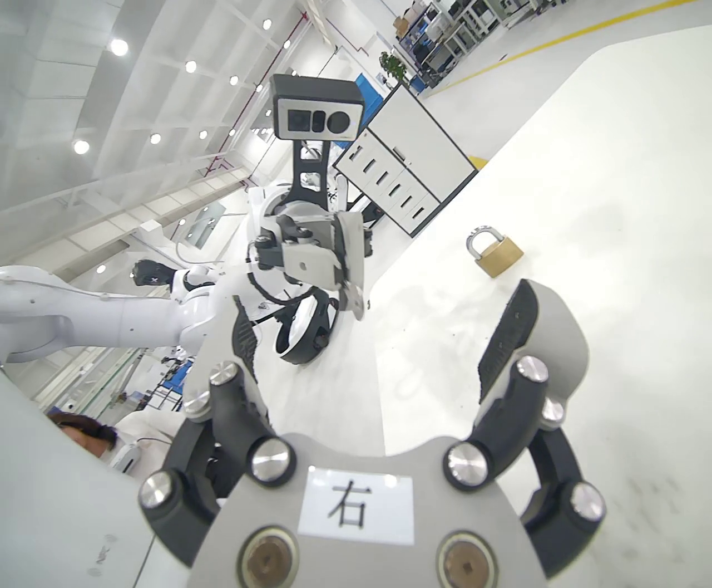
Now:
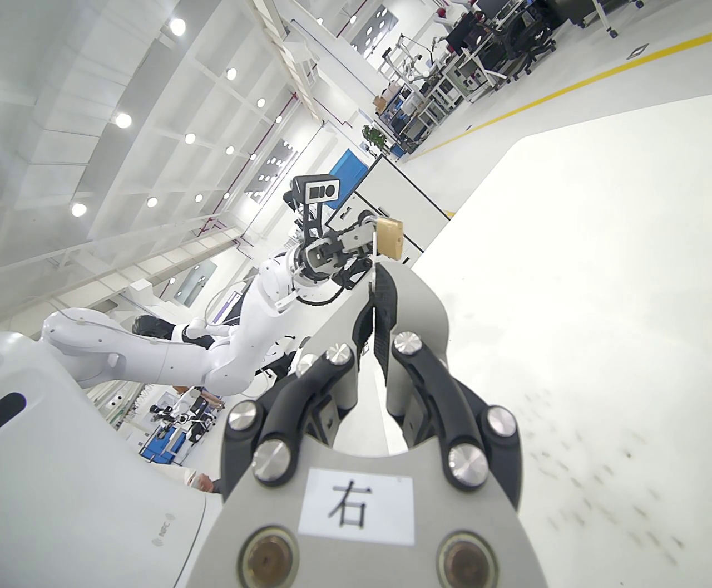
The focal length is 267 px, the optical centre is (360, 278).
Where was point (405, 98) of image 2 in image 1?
[430, 20]
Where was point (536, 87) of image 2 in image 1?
[586, 13]
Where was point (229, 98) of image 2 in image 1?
[232, 20]
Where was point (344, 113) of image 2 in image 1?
[360, 38]
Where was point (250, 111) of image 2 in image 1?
[255, 34]
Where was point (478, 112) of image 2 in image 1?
[515, 40]
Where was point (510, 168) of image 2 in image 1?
[592, 86]
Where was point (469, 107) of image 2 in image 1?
[505, 34]
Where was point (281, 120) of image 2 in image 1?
[289, 45]
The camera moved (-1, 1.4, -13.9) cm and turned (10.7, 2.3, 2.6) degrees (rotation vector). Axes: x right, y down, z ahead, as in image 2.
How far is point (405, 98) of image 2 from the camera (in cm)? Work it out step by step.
Match in image 1: (430, 20)
Lens distortion: too large to triangulate
Depth ~ 555.2 cm
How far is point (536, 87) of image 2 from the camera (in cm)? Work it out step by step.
Match in image 1: (586, 13)
Lens distortion: too large to triangulate
Depth ~ 284.1 cm
